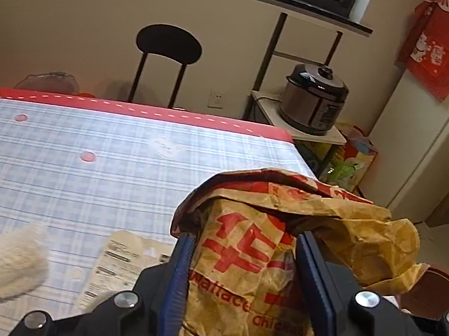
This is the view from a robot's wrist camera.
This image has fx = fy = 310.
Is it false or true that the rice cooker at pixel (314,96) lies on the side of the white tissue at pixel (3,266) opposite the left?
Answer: True
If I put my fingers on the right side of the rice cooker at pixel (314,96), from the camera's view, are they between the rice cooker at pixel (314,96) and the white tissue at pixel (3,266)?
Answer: No
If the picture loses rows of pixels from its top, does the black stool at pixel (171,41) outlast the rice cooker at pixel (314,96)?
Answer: No
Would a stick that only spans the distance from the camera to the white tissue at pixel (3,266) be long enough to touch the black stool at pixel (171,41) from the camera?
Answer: No
